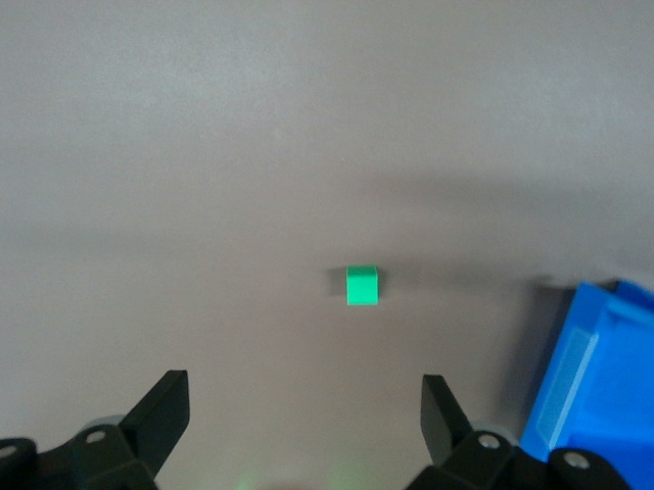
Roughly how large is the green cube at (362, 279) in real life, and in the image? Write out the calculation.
Physical size ≈ 4.5 cm
Edge pixels: (362, 265), (362, 304)
Size in the image = 304 − 265 = 39 px
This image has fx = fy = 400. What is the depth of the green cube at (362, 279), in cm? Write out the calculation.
Distance from the camera = focal length × physical size / size in the image = 400 × 4.5 / 39 = 46.2 cm
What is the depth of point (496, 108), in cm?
41.4
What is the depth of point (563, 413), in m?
0.444
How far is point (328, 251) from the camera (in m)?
0.469
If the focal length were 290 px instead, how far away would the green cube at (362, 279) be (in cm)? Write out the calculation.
Distance from the camera = focal length × physical size / size in the image = 290 × 4.5 / 39 = 33.5 cm
